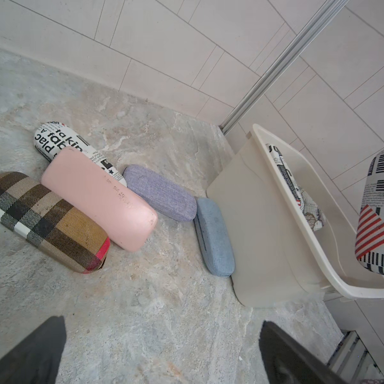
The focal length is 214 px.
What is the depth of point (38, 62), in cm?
43.9
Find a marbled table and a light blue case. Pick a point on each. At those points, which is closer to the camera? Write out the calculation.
Marbled table: at (165, 299), depth: about 31.9 cm
Light blue case: at (214, 235), depth: about 40.5 cm
Comparison: 31.9 < 40.5
Answer: marbled table
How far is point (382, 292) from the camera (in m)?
0.325
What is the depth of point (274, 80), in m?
0.717
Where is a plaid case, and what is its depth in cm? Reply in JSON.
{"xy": [43, 220], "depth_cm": 25.1}
